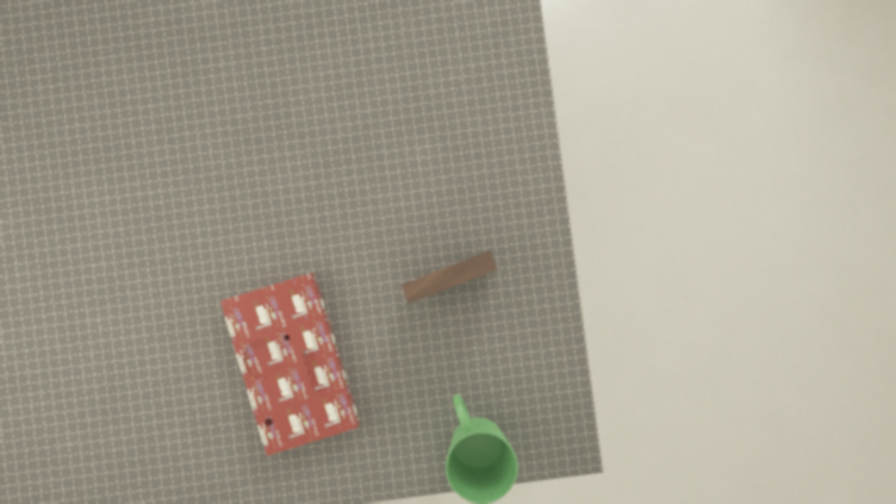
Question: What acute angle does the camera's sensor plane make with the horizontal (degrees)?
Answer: 1

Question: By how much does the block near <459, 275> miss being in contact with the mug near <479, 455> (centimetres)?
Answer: 13.4

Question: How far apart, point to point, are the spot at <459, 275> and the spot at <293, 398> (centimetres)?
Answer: 28.5

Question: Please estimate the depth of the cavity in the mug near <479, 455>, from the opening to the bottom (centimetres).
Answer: 9.7

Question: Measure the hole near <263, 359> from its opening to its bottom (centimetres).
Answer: 0.4

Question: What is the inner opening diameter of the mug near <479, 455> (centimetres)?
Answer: 8.4

